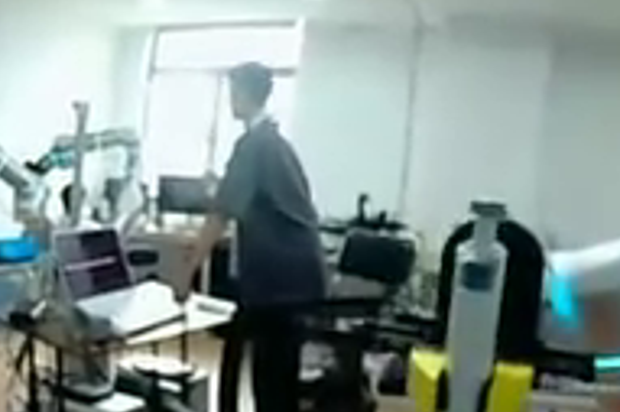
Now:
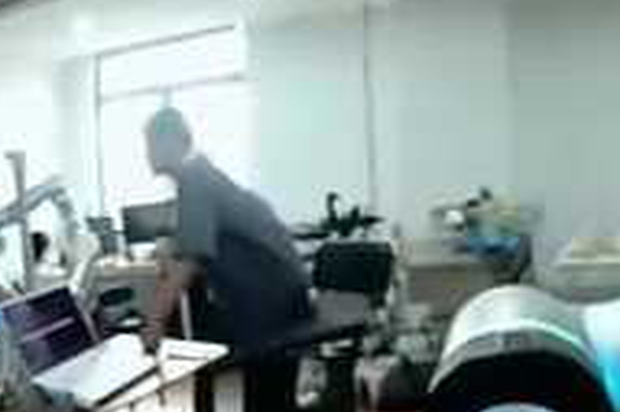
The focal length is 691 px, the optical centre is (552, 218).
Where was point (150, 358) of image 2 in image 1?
[179, 306]
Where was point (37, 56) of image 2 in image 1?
[102, 18]
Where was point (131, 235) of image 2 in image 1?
[163, 203]
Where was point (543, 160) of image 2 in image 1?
[566, 194]
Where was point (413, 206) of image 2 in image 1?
[437, 218]
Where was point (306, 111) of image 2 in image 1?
[350, 114]
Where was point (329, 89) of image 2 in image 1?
[375, 96]
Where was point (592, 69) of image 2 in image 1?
out of view
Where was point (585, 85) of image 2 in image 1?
[617, 130]
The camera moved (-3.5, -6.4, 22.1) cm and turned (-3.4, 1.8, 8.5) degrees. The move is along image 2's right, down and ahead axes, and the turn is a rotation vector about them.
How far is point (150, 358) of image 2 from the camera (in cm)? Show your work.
Match in image 1: (179, 306)
Lens distortion: too large to triangulate
Estimated depth ≈ 176.2 cm
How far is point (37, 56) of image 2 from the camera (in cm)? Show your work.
Match in image 1: (102, 18)
Lens distortion: too large to triangulate
Estimated depth ≈ 443.6 cm
